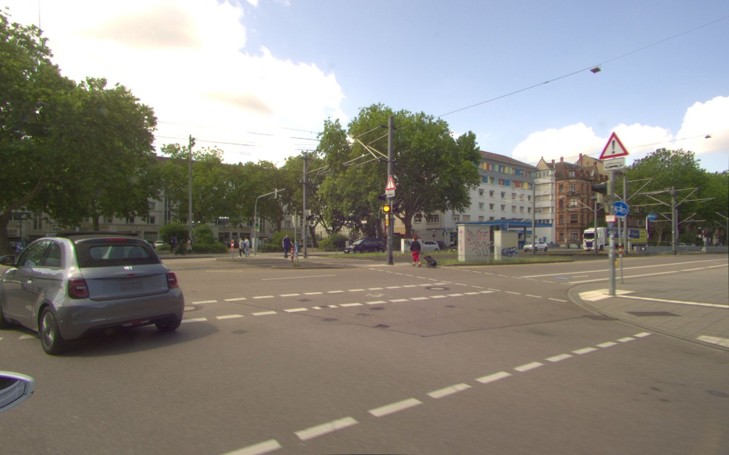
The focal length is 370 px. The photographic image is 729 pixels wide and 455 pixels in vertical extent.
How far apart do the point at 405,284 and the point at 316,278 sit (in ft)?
10.8

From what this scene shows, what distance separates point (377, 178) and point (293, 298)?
40.9 m

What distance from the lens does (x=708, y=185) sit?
77604 millimetres

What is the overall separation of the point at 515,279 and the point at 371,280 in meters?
5.94

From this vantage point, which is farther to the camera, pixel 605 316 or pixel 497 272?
pixel 497 272

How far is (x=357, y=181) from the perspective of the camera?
5115 centimetres

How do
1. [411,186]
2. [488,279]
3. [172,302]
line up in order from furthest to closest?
[411,186], [488,279], [172,302]

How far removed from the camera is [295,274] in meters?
14.7

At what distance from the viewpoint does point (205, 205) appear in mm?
62780

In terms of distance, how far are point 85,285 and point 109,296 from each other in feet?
0.95

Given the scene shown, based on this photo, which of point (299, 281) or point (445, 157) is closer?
point (299, 281)

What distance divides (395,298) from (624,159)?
24.9ft

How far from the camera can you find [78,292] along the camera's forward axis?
181 inches

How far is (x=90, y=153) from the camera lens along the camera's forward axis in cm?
3223

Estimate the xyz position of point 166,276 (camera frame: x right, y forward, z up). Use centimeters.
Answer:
(-291, 547, -59)

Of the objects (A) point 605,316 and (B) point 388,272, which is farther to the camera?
(B) point 388,272

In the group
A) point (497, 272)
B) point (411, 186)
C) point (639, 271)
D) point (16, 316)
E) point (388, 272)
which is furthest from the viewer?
point (411, 186)

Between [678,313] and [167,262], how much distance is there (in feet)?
34.4

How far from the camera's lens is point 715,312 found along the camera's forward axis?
832 centimetres

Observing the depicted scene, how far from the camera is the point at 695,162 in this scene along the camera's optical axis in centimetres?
7718

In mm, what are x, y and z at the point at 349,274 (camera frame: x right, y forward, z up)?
(-651, 15139, -1560)

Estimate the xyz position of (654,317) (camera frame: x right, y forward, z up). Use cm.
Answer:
(623, 803, -171)

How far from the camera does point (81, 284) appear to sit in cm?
448
